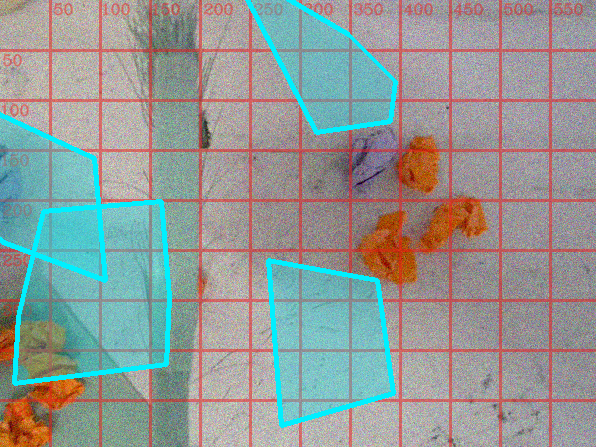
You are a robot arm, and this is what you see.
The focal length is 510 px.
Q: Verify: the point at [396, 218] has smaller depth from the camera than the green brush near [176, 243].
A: No
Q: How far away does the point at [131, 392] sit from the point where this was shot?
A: Approx. 28.4 cm
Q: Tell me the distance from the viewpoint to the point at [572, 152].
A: Approx. 40.5 cm
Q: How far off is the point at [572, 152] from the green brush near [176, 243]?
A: Approx. 37.1 cm
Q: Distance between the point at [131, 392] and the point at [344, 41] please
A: Approx. 26.1 cm
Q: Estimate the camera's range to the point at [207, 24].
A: Approx. 35.7 cm
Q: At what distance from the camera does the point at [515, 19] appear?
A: Approx. 42.0 cm
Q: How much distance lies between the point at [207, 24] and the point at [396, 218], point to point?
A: Approx. 17.4 cm
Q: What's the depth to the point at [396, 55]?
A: Approx. 38.9 cm
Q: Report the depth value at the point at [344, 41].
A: Approx. 38.1 cm
